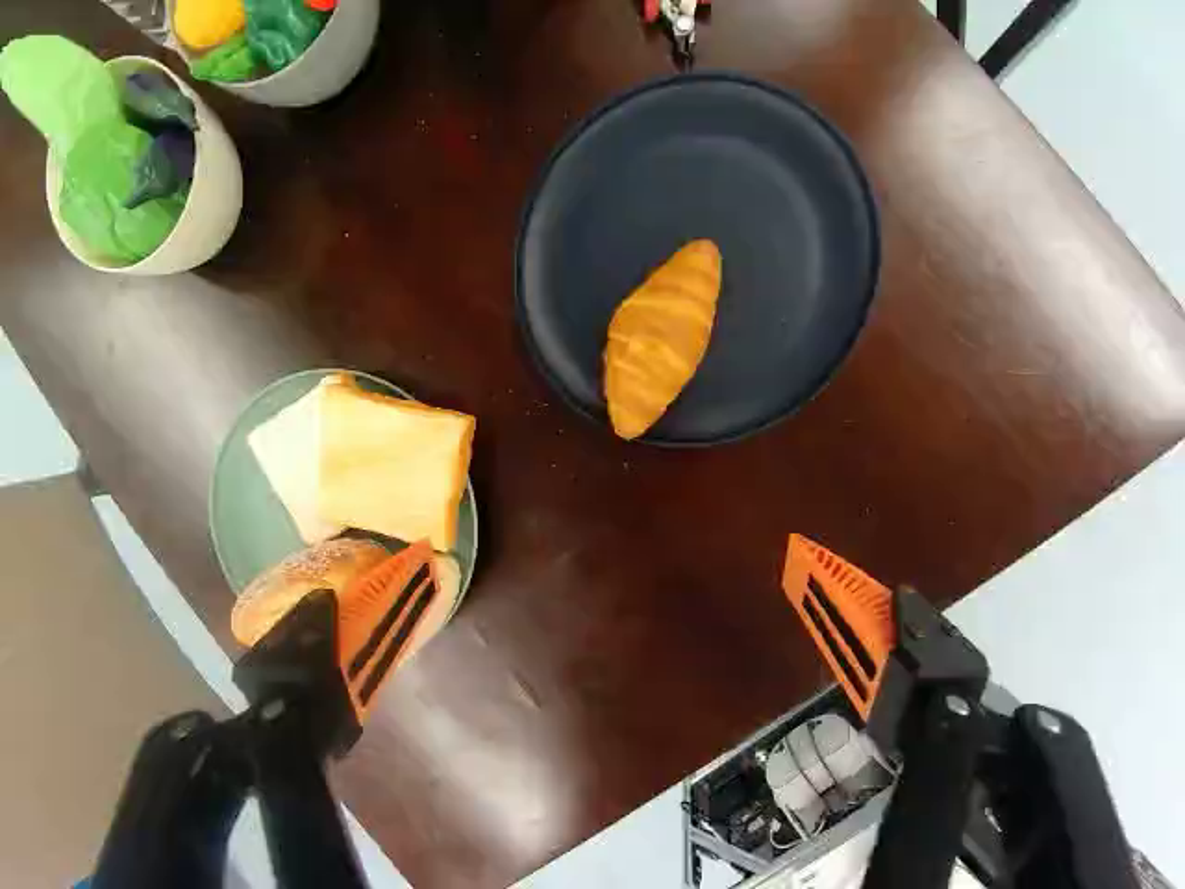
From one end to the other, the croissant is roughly 14.2 centimetres.
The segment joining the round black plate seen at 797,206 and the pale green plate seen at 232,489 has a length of 52.2 centimetres.
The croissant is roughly 6.6 centimetres across.
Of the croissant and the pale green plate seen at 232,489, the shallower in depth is the croissant.
